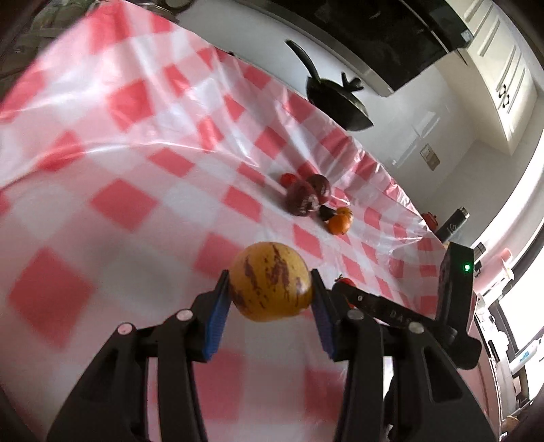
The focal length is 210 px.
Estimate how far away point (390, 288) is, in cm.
40.8
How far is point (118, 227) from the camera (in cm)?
13.7
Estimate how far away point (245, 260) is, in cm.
10.4
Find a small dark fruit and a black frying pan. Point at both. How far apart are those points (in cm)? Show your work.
Small dark fruit: at (318, 181), depth ~ 41.4 cm
Black frying pan: at (337, 100), depth ~ 56.0 cm
Gap across the image ~ 32.8 cm
Depth gap = 56.0 - 41.4 = 14.6 cm
Distance = sqrt(gap across the image**2 + depth gap**2) = sqrt(32.8**2 + 14.6**2) = 35.9 cm
